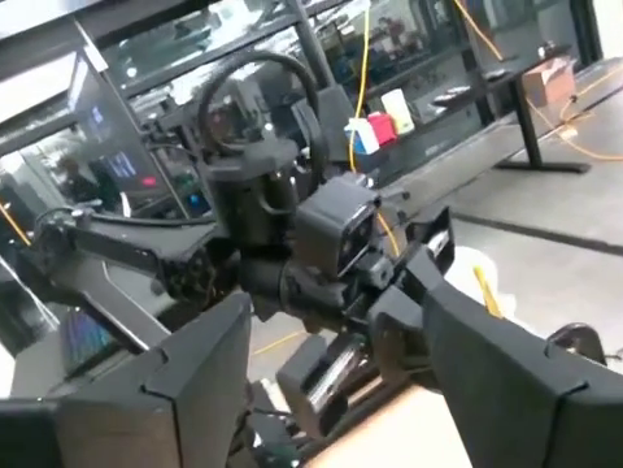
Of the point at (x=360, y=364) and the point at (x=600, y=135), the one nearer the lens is the point at (x=360, y=364).
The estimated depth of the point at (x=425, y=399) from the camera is 0.6 metres.
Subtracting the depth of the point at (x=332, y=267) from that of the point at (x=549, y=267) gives 1.8 metres.
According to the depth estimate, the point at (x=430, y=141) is 4.0 metres from the camera.
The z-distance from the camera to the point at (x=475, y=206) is 2.9 metres.
